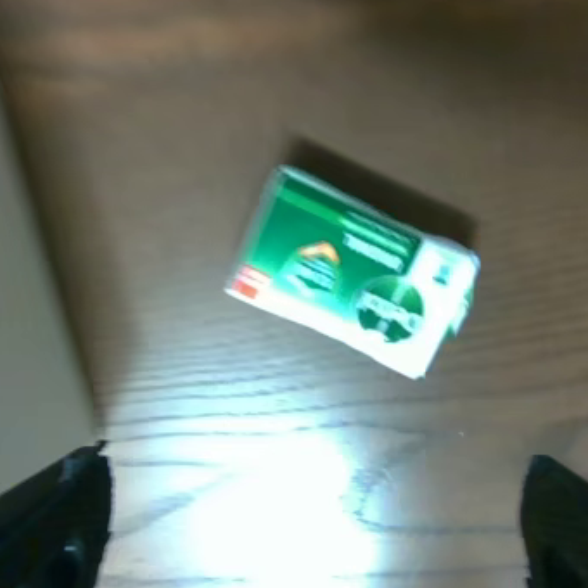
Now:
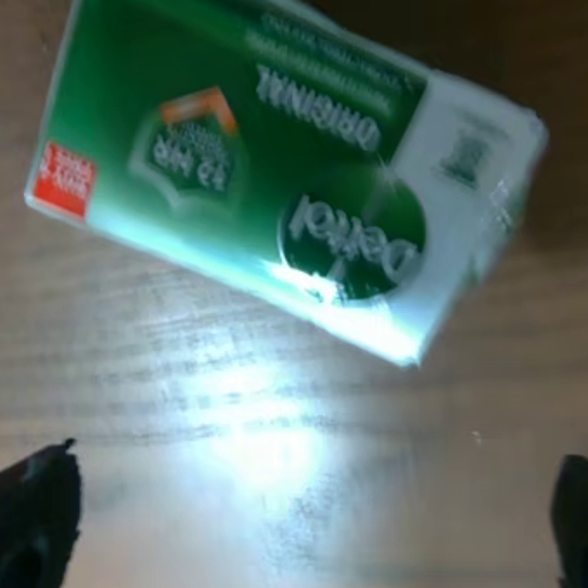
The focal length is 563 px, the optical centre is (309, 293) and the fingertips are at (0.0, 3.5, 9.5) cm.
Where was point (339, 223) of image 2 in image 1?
[382, 305]
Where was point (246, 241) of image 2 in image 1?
[339, 313]
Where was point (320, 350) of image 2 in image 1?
[370, 378]
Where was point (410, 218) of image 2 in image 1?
[416, 302]
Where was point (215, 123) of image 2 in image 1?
[326, 256]
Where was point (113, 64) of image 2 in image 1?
[279, 230]
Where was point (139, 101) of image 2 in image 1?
[290, 246]
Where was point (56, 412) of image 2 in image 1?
[214, 417]
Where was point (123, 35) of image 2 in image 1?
[285, 219]
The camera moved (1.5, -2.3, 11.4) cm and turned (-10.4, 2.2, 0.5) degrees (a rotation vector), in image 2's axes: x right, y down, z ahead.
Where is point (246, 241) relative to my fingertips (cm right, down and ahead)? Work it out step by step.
Match in image 1: (339, 313)
Lens distortion: small
With the camera's turn undone = (339, 313) rotated by (10.4, -2.2, -0.5) degrees = (317, 210)
Disparity in x = 317 − 246 = 71 px
Pixels from centre = 317 − 309 = 8 px
Depth = (focal length × move right − pixels from centre × move ahead) ÷ disparity = (563 × 1.5 − 8 × 11.4) ÷ 71 = (844.5 − 91.2) ÷ 71 = 753.3 ÷ 71 = 10.6 cm
Right of the camera = (x − centre x) × depth ÷ focal length = (246 − 309) × 10.6 ÷ 563 = -1.2 cm
Down from the camera = (y − centre y) × depth ÷ focal length = (241 − 293) × 10.6 ÷ 563 = -1.0 cm
From the fingertips = (right, down, depth) − fingertips = (-1.2, -1.0, 10.6) − (0.0, 3.5, 9.5) = (-1.2, -4.5, 1.1) cm
Is that point where the fingertips would close? no
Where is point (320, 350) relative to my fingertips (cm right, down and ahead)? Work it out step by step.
Match in image 1: (370, 378)
Lens distortion: small
With the camera's turn undone = (370, 378) rotated by (10.4, -2.2, -0.5) degrees = (348, 275)
Disparity in y = 275 − 350 = -75 px
Pixels from centre = 275 − 293 = -18 px
Depth = (focal length × move down − pixels from centre × move ahead) ÷ disparity = (563 × (-2.3) − (-18) × 11.4) ÷ (-75) = (-1294.9 − (-205.2)) ÷ (-75) = -1089.7 ÷ (-75) = 14.5 cm
Right of the camera = (x − centre x) × depth ÷ focal length = (320 − 309) × 14.5 ÷ 563 = 0.3 cm
Down from the camera = (y − centre y) × depth ÷ focal length = (350 − 293) × 14.5 ÷ 563 = 1.5 cm
From the fingertips = (right, down, depth) − fingertips = (0.3, 1.5, 14.5) − (0.0, 3.5, 9.5) = (0.3, -2.0, 5.0) cm
Is that point where the fingertips would close? no
